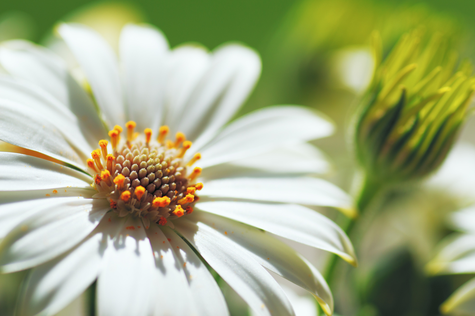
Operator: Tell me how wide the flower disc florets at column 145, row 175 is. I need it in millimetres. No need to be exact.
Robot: 15
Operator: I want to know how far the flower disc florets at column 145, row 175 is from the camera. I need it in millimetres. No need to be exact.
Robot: 71
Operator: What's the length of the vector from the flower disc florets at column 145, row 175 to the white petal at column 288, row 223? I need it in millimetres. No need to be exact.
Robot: 19
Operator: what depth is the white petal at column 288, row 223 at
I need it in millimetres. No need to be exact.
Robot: 67
